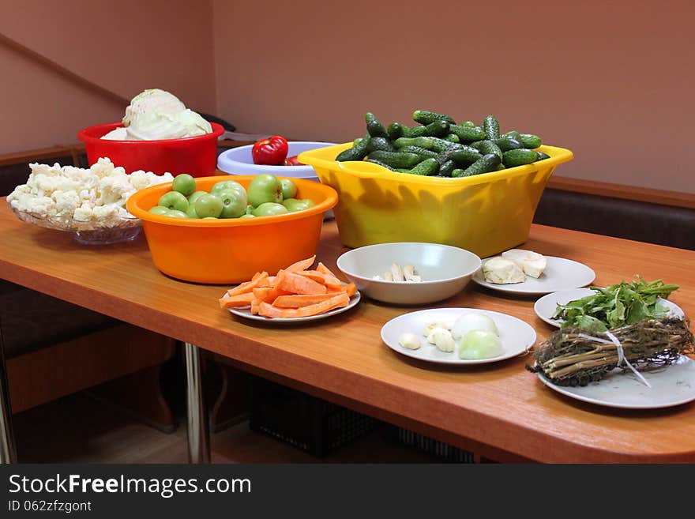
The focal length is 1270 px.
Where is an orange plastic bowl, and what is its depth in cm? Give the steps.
Location: (231, 235)
Opposite edges: (147, 242), (321, 227)
Apparent size = sqrt((321 - 147)**2 + (242 - 227)**2) = 175 px
True size ~ 27.6 cm
Distance from the camera = focal length * true size / apparent size = 1270 * 27.6 / 175 = 200.3 cm
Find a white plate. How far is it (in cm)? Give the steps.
Location: (430, 352)
Opposite edges: (381, 333), (535, 336)
Apparent size = sqrt((535 - 381)**2 + (336 - 333)**2) = 154 px
True size ~ 21.7 cm
Distance from the camera = focal length * true size / apparent size = 1270 * 21.7 / 154 = 179.0 cm
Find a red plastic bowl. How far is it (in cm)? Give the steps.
Location: (155, 151)
Opposite edges: (77, 137), (216, 157)
Apparent size = sqrt((216 - 77)**2 + (157 - 137)**2) = 140 px
True size ~ 27.2 cm
Distance from the camera = focal length * true size / apparent size = 1270 * 27.2 / 140 = 246.7 cm
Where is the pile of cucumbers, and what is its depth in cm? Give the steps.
Location: (443, 146)
Opposite edges: (340, 152), (549, 157)
Apparent size = sqrt((549 - 340)**2 + (157 - 152)**2) = 209 px
True size ~ 35.2 cm
Distance from the camera = focal length * true size / apparent size = 1270 * 35.2 / 209 = 213.9 cm
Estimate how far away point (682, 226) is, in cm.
293.9
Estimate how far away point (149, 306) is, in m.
1.939
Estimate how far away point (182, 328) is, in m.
1.893
